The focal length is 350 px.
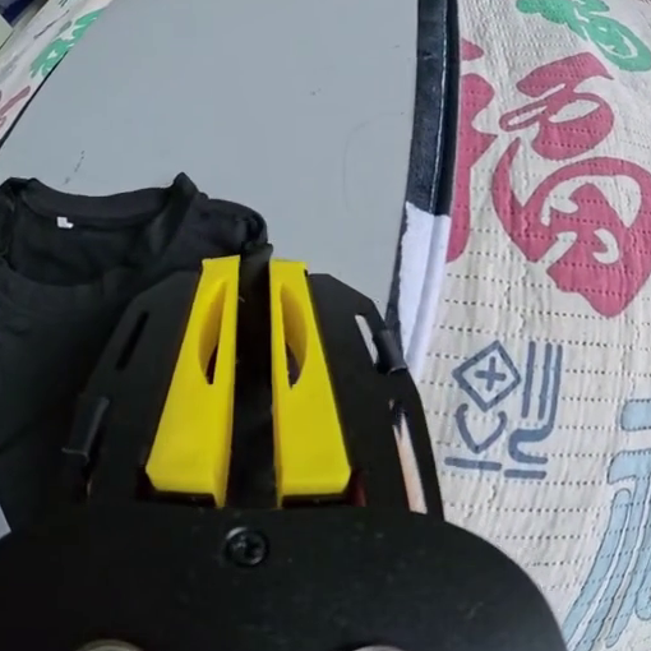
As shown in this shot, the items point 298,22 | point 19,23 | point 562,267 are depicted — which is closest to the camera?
point 562,267

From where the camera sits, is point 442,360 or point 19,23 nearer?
point 442,360

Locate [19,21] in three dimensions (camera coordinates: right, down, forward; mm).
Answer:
(-2312, -2363, 1395)

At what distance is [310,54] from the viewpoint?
28.8 cm

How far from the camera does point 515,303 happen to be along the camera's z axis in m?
0.23

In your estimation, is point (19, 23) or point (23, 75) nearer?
point (23, 75)

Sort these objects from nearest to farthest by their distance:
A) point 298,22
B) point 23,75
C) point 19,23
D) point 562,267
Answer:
point 562,267
point 298,22
point 23,75
point 19,23

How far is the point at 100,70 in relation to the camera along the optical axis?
0.35 metres

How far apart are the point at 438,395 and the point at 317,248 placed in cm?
12.5

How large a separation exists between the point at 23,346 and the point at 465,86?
47.3 cm

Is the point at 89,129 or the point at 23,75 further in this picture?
the point at 23,75

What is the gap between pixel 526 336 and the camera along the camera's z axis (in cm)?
22.5

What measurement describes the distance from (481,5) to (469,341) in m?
0.39

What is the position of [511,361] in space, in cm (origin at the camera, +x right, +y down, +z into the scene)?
(12.2, 2.6, 22.3)

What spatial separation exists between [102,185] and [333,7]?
33.1cm

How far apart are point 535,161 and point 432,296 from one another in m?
0.15

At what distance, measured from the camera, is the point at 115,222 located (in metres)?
0.25

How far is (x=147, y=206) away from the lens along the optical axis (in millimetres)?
258

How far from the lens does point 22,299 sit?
0.844ft

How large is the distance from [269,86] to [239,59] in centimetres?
6.9

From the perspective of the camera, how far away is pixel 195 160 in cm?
27.6

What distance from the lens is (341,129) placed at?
0.856 ft

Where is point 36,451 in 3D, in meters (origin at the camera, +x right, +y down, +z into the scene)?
(-0.235, 0.118, 0.228)
